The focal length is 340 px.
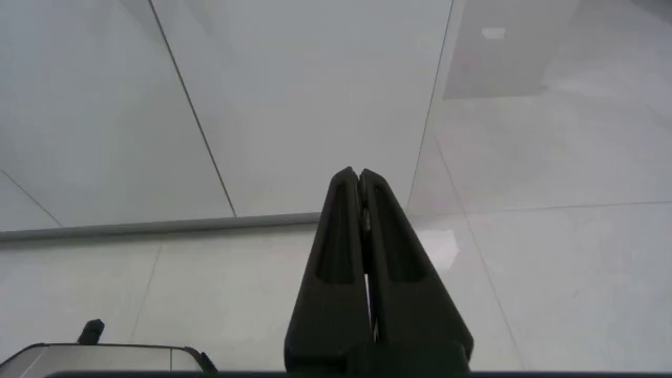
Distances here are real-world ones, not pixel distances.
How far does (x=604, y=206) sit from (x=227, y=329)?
36.19 inches

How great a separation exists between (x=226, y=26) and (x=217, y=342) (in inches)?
22.50

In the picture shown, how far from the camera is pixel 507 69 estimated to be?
108.5 centimetres

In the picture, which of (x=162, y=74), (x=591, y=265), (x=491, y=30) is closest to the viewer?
(x=162, y=74)

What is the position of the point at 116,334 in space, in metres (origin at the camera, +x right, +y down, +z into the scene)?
(-0.443, 0.296, 0.697)

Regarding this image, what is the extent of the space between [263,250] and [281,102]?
1.242 ft

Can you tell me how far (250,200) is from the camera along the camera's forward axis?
735mm

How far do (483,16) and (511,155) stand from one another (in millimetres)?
406

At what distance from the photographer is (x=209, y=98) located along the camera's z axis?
0.542 m

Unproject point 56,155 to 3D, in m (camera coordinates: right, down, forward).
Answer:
(-0.493, -0.061, 0.608)

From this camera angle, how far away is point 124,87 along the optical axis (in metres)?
0.527

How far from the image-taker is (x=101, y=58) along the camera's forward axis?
491mm

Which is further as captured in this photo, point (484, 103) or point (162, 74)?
point (484, 103)

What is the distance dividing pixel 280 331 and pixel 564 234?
2.196 ft

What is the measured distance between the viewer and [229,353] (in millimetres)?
662

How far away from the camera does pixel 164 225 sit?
82.4cm

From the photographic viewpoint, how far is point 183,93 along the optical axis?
53.5 cm

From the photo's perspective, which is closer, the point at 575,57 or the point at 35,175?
the point at 35,175

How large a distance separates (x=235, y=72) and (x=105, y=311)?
59.2cm

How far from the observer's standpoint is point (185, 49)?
481 millimetres

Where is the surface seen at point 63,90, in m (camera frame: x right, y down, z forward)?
(-0.416, -0.154, 0.526)

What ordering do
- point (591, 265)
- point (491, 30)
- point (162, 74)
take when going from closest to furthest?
point (162, 74), point (591, 265), point (491, 30)

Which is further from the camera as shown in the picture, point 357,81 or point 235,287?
point 235,287
